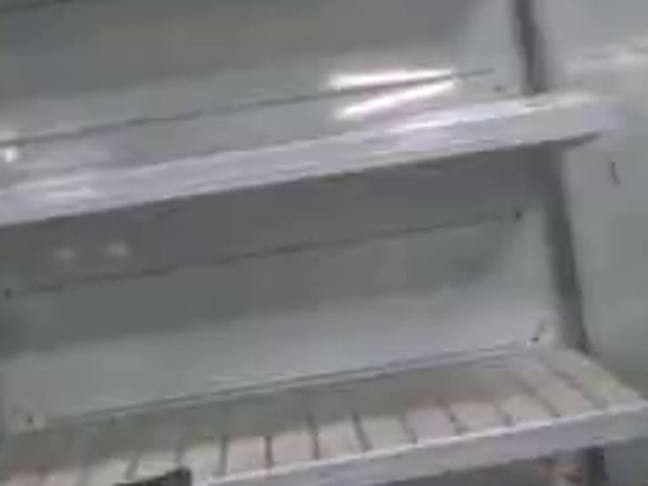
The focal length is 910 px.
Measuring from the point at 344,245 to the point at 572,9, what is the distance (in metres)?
0.47

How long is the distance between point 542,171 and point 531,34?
0.21 meters

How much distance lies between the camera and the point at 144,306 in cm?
139.1

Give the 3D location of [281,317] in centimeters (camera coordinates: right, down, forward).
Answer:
(-6.6, 11.6, 140.7)

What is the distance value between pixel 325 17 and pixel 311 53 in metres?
0.06

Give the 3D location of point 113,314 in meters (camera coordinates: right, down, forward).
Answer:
(-0.322, 0.110, 1.388)

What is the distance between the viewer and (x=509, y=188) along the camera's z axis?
1415mm

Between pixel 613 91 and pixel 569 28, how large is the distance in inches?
6.23

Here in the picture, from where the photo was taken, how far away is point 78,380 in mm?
1389

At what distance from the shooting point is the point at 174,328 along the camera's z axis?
1.40 metres

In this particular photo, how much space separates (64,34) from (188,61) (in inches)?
7.43

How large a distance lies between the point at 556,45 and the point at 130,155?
651 mm

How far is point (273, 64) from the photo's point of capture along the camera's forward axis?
1407 millimetres

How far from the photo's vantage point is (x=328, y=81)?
1414 millimetres

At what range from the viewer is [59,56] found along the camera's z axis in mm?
1377

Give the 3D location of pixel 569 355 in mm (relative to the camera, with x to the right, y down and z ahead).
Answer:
(366, 168, 1346)

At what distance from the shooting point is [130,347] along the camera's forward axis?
1.39 metres

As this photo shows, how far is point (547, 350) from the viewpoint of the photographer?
4.586 feet
